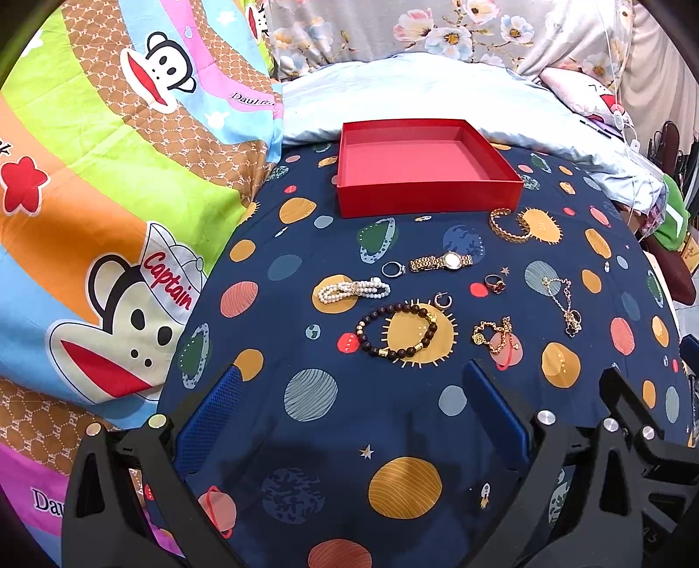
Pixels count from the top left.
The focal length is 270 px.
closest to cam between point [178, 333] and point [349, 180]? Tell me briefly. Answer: Point [178, 333].
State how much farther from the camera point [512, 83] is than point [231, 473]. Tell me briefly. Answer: Around 22.5 inches deeper.
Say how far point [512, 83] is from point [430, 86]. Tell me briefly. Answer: Roughly 20.2 inches in a straight line.
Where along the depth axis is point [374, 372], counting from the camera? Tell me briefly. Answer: Looks like 8.4 inches.
